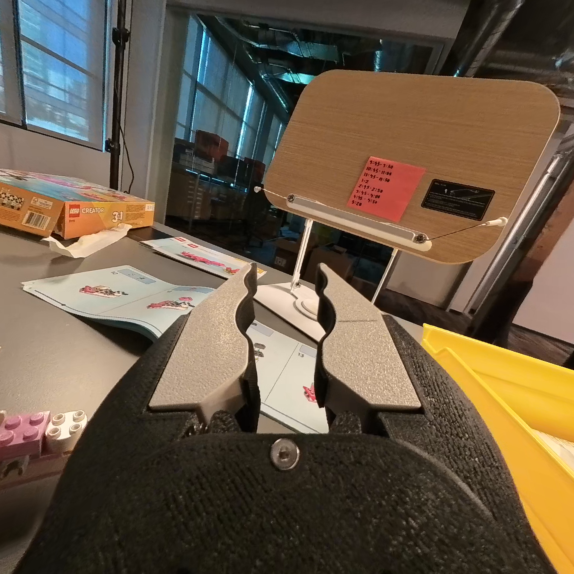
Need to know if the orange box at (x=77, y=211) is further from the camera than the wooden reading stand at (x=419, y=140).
yes
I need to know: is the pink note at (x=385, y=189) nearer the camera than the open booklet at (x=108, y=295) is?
no
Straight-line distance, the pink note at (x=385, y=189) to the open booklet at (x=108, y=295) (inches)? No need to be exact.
15 inches
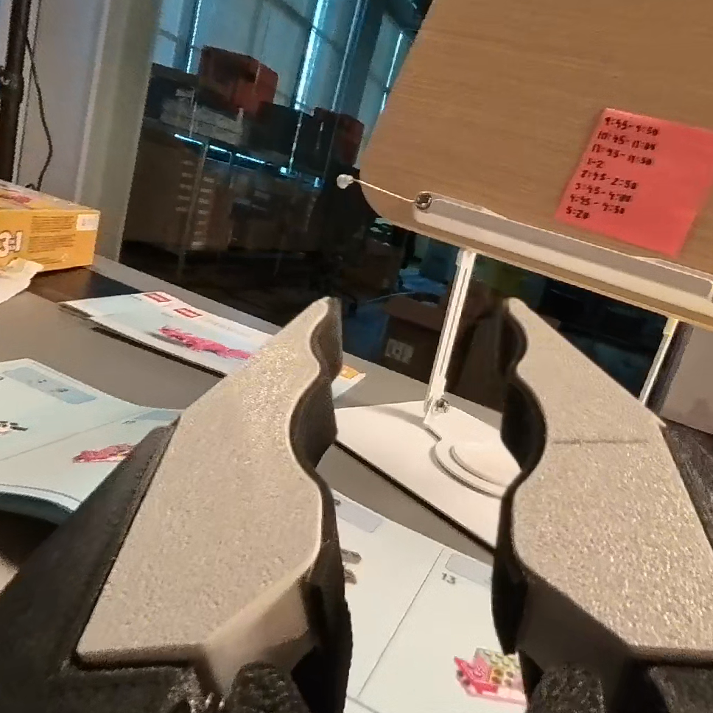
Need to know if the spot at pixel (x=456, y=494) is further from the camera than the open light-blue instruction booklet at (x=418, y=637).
yes
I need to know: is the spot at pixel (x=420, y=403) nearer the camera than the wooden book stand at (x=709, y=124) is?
no
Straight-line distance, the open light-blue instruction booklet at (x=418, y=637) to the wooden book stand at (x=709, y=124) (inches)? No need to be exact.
13 inches
